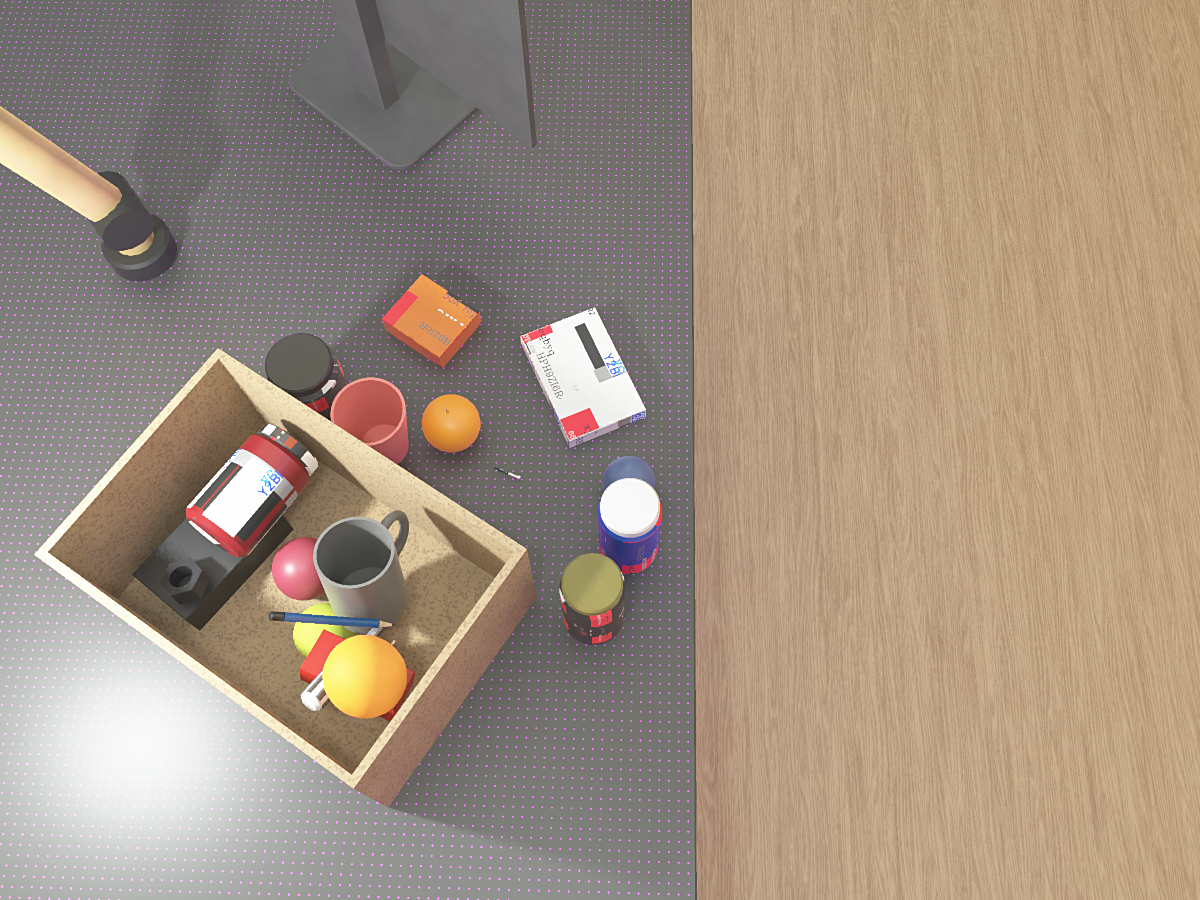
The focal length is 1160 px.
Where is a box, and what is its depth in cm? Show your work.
Location: (432, 321)
Edges: (400, 299), (464, 342)
Size in pixels = sqrt((464 - 400)**2 + (342 - 299)**2) = 77 px
True size ~ 9.3 cm
Distance from the camera = focal length * true size / size in pixels = 1160 * 9.3 / 77 = 140.1 cm
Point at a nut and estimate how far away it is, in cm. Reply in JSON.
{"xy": [178, 575], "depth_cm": 118.9}
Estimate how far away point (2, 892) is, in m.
1.131
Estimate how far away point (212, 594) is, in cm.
119.9
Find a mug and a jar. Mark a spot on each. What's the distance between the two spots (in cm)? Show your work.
Mug: pixel (359, 563), depth ~ 118.4 cm
Jar: pixel (629, 524), depth ~ 112.8 cm
Difference in the image plane ~ 27.7 cm
Depth difference = 118.4 - 112.8 = 5.6 cm
Distance = sqrt(difference in the image plane**2 + depth difference**2) = sqrt(27.7**2 + 5.6**2) = 28.3 cm
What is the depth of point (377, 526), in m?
1.112
